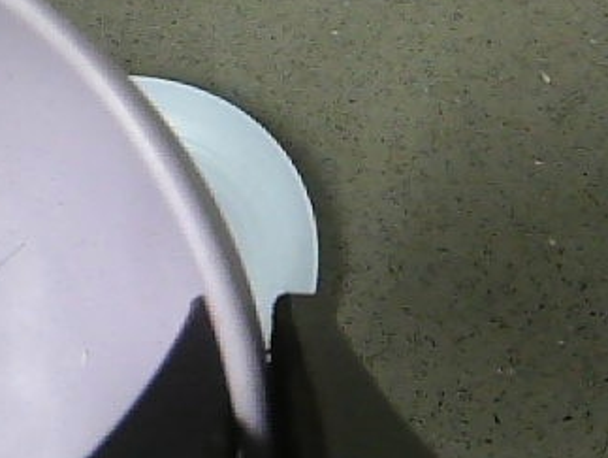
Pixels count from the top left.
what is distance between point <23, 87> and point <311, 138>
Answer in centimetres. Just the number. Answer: 39.3
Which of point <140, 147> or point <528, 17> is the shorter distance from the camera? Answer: point <140, 147>
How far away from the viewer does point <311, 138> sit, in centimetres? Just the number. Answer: 52.9
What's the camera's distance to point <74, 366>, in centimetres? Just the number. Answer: 15.4
